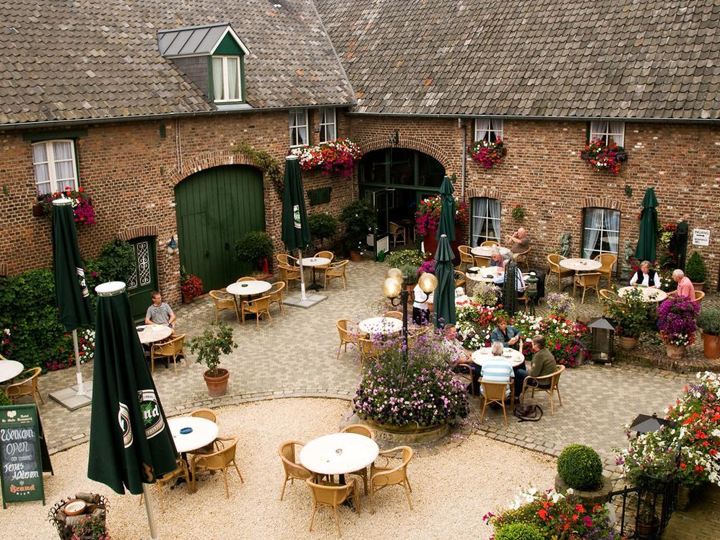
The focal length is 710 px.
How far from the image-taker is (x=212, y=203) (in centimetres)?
1857

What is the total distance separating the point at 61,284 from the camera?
1247 centimetres

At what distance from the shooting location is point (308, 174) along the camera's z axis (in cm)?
2067

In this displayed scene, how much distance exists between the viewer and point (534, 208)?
19.2m

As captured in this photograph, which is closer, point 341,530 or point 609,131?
point 341,530

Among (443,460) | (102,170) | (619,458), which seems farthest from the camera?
(102,170)

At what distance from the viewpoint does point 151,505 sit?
29.0 ft

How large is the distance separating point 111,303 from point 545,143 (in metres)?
13.6

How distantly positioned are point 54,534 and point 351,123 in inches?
606

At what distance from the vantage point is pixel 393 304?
17181mm

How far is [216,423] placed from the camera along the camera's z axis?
10.8 metres

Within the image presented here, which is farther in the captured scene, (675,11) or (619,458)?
(675,11)

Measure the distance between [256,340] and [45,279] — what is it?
14.4 feet

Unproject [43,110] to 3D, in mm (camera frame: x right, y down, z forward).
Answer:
(-6264, -3163, 14352)

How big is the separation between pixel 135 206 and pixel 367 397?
8.13 m

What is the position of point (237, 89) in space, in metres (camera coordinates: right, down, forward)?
(-3.15, -4.66, 18.42)

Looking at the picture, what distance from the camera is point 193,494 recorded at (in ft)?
33.0

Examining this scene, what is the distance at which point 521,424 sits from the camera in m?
11.6

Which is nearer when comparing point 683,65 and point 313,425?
point 313,425

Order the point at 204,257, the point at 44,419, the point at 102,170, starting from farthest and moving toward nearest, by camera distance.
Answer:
the point at 204,257
the point at 102,170
the point at 44,419

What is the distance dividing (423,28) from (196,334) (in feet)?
39.6

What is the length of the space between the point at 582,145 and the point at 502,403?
909 centimetres

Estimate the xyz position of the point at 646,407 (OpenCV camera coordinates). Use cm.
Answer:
(487, 234, 1202)
